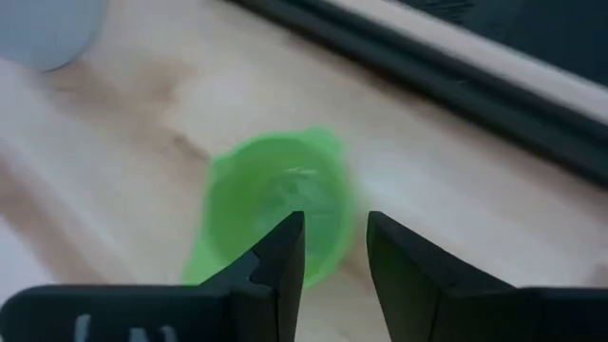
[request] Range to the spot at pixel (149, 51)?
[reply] 22.6 cm
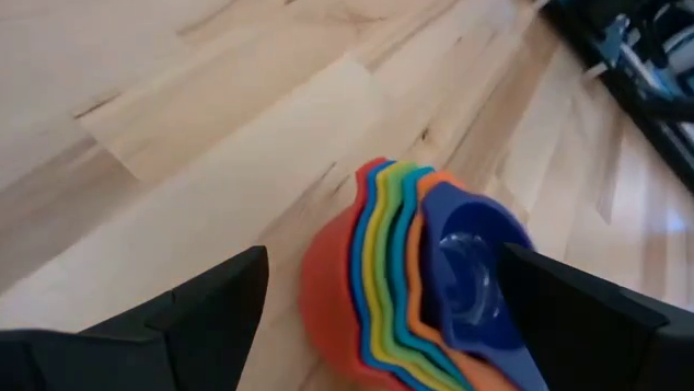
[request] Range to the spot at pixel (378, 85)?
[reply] 23.3 cm
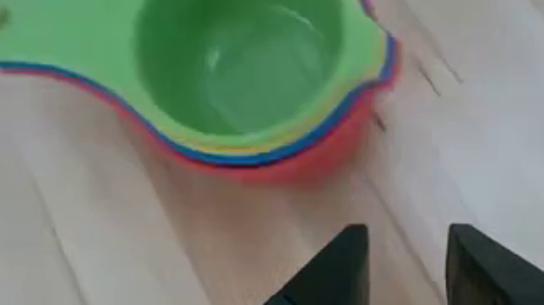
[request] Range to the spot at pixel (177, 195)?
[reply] 23.4 cm
